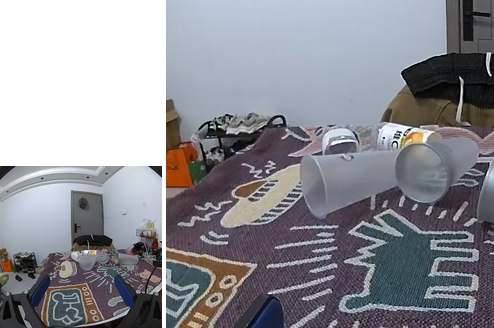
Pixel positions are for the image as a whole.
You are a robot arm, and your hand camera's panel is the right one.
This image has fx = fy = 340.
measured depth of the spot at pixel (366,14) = 1.800 m.
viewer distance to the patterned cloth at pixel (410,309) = 0.285 m.
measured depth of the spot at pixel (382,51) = 1.849 m.
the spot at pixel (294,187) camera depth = 0.571 m.
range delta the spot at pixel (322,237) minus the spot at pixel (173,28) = -1.893 m.
